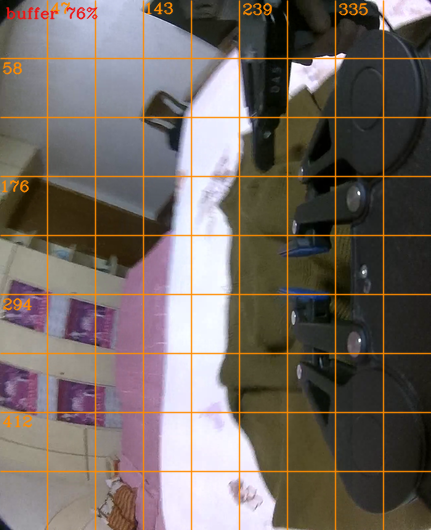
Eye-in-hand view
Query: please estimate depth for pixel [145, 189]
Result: 281 centimeters
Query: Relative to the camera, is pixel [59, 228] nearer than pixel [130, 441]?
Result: no
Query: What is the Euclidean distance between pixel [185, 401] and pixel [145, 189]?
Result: 291 centimeters
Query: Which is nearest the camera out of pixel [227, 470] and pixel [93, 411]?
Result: pixel [227, 470]
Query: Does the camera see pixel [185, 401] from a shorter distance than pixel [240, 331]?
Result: no
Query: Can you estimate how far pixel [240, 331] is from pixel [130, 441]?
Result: 145 centimeters
